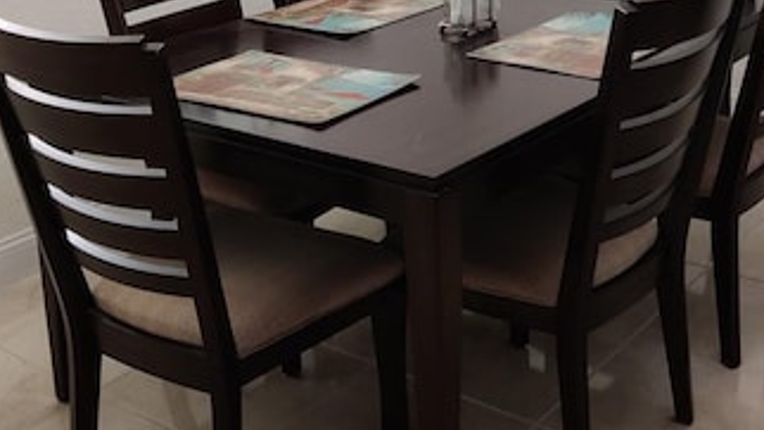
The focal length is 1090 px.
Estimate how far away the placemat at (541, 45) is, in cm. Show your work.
Edge pixels: (470, 52), (601, 74)
Physical size ≈ 26.6 cm
Size in the image = √((601 - 470)² + (74 - 52)²) = 133 px
Depth = focal length · physical size / size in the image = 1090 · 26.6 / 133 = 218.0 cm
